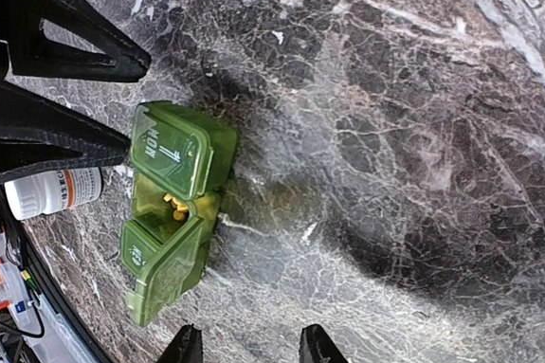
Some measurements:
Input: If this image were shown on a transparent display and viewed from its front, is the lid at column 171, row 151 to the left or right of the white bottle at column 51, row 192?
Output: right
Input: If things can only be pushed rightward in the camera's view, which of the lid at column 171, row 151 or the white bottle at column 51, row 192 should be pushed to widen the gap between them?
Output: the lid
